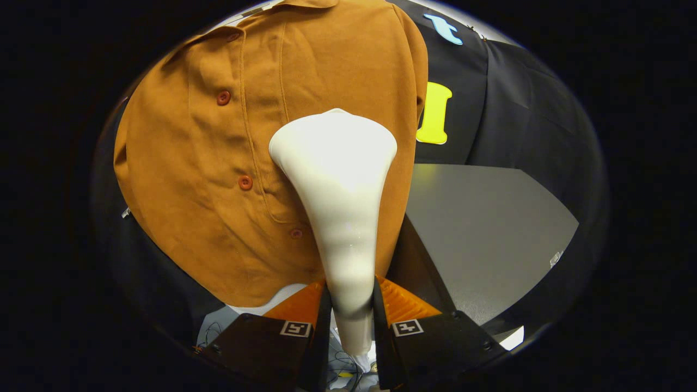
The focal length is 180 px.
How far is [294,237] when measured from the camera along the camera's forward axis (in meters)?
0.197

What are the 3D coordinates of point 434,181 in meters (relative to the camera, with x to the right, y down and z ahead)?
(0.140, -0.044, 0.277)

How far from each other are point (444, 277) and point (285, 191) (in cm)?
17.9

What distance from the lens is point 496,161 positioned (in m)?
0.700

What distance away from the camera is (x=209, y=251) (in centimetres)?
17.8

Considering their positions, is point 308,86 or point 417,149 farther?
point 417,149

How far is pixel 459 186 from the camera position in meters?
0.264

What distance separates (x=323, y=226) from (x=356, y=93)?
0.131 metres

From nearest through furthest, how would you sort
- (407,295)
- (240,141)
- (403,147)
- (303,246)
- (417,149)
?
(407,295) → (240,141) → (403,147) → (303,246) → (417,149)

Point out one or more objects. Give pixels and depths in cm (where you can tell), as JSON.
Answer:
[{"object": "grey table", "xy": [490, 234], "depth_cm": 17.2}, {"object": "steamer", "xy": [337, 185]}, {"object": "shirt", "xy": [218, 163], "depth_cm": 13.8}]

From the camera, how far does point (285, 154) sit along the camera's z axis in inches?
5.22

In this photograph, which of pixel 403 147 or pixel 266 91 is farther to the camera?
pixel 403 147

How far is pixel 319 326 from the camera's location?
0.230 ft

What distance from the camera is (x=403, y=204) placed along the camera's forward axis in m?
0.197

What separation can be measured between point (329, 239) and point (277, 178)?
8.9cm

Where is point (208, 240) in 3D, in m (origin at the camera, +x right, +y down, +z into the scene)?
(-0.189, 0.055, 0.172)

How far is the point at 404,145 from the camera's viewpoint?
159 mm

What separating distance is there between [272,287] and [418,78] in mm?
384
